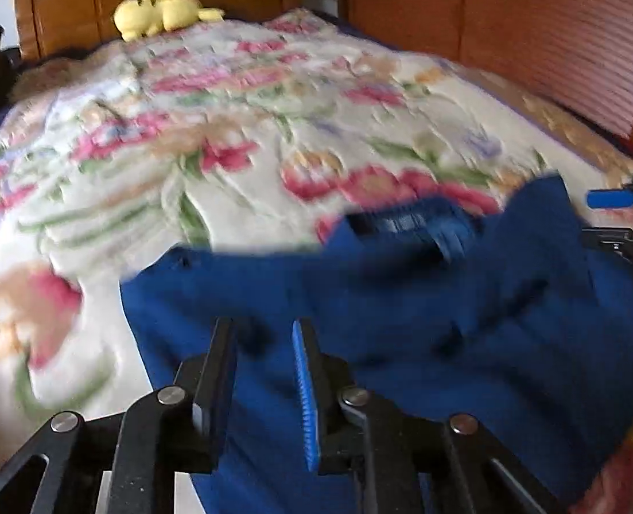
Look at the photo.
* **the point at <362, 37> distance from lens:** 45.0 inches
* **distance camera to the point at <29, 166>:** 18.1 inches
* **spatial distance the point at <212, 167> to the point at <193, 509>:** 15.4 inches
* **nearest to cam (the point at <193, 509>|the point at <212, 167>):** The point at <193, 509>
